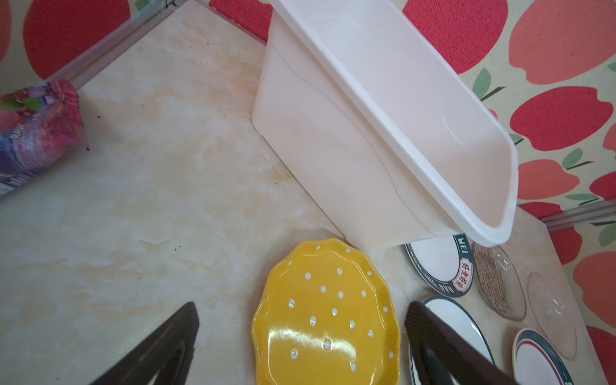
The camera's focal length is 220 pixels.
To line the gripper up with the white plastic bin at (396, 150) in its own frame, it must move 3.1 cm up.
